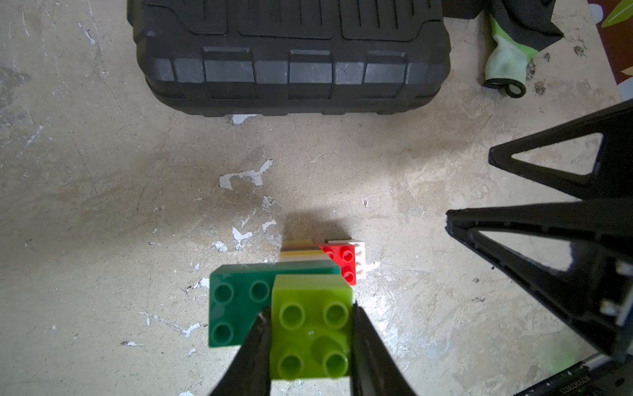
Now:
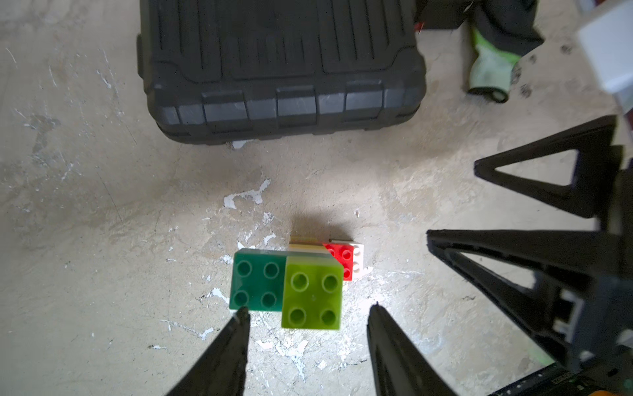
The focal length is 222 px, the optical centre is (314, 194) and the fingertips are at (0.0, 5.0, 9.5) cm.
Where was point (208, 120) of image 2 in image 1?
[209, 79]
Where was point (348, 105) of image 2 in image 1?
[367, 77]
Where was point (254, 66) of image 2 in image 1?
[265, 22]
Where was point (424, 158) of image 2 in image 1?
[437, 149]
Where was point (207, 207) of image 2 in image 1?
[200, 186]
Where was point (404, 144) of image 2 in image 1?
[416, 133]
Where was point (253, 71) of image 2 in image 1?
[263, 28]
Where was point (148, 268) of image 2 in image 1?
[127, 252]
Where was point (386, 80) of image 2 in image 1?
[410, 53]
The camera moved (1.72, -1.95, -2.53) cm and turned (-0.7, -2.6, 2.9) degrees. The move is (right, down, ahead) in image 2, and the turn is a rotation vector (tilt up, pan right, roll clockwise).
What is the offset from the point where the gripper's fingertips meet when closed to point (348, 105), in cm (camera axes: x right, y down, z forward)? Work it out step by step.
Same point in image 1: (367, 77)
Lens distortion: small
With the camera's turn undone = (367, 77) rotated by (0.7, 2.6, -2.9) degrees = (372, 69)
Shift in y = 69 - 105 = -36 px
Pixels from centre = 69 - 194 = -125 px
Depth = (focal length * move down - pixels from centre * move ahead) / shift = (222 * (-1.95) - (-125) * (-2.53)) / (-36) = (-432.9 - 316.25) / (-36) = -749.15 / (-36) = 20.8 cm
Right of the camera: about 3.2 cm
Down from the camera: about -7.7 cm
From the fingertips = (right, down, depth) - fingertips = (3.2, -7.7, 20.8) - (0.0, 5.0, 9.5) = (3.2, -12.7, 11.3) cm
Is that point where the fingertips would close? no
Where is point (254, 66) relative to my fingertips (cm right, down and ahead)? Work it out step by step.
Same point in image 1: (265, 22)
Lens distortion: small
With the camera's turn undone = (265, 22) rotated by (0.7, 2.6, -2.9) degrees = (266, 22)
Shift in y = 22 - 66 = -44 px
Pixels from centre = 22 - 194 = -172 px
Depth = (focal length * move down - pixels from centre * move ahead) / shift = (222 * (-1.95) - (-172) * (-2.53)) / (-44) = (-432.9 - 435.16) / (-44) = -868.06 / (-44) = 19.7 cm
Right of the camera: about -5.3 cm
Down from the camera: about -10.6 cm
From the fingertips = (right, down, depth) - fingertips = (-5.3, -10.6, 19.7) - (0.0, 5.0, 9.5) = (-5.3, -15.6, 10.2) cm
Is that point where the fingertips would close? no
